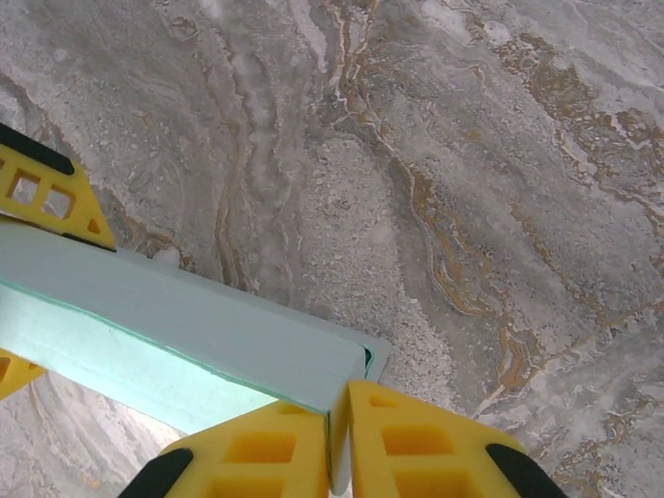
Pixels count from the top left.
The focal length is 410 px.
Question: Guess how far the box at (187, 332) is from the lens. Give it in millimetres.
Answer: approximately 99mm

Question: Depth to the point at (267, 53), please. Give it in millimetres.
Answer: approximately 256mm

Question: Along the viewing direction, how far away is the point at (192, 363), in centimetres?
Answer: approximately 9.3cm

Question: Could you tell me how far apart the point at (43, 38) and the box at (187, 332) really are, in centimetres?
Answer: approximately 31.0cm

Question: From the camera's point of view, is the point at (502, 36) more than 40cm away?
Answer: no

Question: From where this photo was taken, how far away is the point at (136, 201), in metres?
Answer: approximately 0.251m

